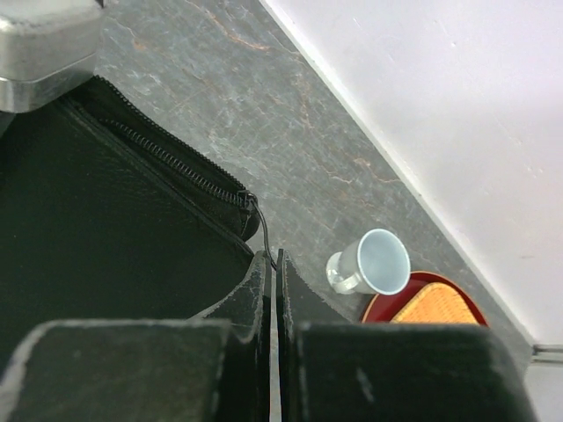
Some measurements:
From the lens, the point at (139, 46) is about 19.9 inches away.
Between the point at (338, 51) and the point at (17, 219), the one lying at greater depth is the point at (338, 51).
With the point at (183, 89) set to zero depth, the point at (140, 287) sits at -13.4 inches.
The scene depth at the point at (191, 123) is 19.7 inches.
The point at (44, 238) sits 6.1 inches from the camera.
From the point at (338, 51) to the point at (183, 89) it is 11.7 inches.
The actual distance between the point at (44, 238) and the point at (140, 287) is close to 1.9 inches.
